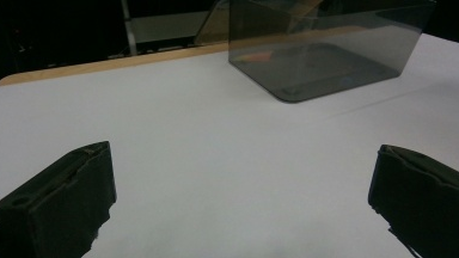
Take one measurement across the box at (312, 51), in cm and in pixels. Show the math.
Physical size ≈ 25.3 cm
Endpoints: (230, 51), (411, 51)
Size in pixels = 411 - 230 = 181 px
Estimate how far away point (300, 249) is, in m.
0.172
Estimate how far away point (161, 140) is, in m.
0.262
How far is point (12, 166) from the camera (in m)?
0.232
